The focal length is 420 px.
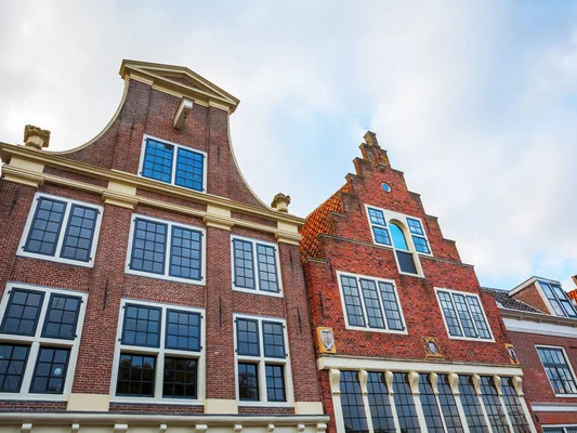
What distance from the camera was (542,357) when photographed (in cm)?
1988

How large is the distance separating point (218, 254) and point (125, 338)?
3.88m

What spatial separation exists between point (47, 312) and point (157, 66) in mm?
10597

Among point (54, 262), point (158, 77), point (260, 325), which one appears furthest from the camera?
point (158, 77)

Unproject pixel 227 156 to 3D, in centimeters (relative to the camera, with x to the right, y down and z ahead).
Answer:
(-241, -239, 1686)

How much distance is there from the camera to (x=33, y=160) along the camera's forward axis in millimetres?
12414

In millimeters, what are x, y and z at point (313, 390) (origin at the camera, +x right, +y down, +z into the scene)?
(779, 5401, 13076)

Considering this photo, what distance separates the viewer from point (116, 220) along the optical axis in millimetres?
12864

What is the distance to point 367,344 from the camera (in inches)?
587

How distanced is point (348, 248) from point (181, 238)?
6797mm

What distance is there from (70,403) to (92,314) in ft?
7.10

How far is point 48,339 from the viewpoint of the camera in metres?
10.3

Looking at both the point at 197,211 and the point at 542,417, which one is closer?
the point at 197,211

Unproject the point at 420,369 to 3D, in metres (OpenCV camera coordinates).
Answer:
(4.90, 5.67, 15.46)

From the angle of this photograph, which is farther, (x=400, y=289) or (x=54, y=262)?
(x=400, y=289)

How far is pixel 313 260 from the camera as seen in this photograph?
623 inches

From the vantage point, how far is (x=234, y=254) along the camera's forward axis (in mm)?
14484

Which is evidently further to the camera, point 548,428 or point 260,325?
point 548,428

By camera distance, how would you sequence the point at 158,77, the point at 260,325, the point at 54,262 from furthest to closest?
1. the point at 158,77
2. the point at 260,325
3. the point at 54,262

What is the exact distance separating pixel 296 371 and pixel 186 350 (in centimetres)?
351

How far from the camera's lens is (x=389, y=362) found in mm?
14953

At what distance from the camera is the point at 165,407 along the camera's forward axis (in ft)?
34.9

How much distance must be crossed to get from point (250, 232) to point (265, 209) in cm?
116
